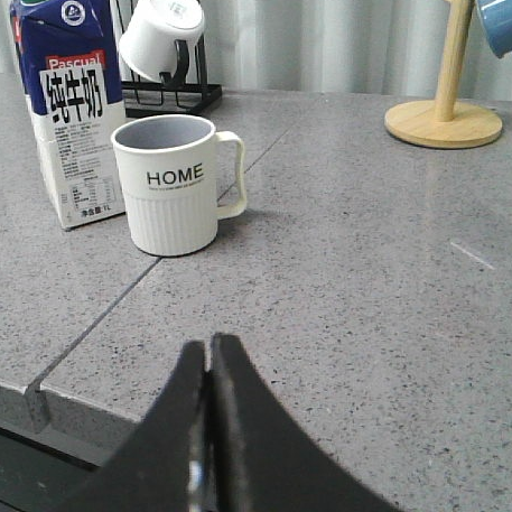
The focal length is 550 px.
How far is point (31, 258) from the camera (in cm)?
47.6
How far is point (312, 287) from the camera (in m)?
0.41
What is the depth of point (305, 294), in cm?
40.1
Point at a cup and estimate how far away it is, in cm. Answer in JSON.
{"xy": [167, 152], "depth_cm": 40.4}
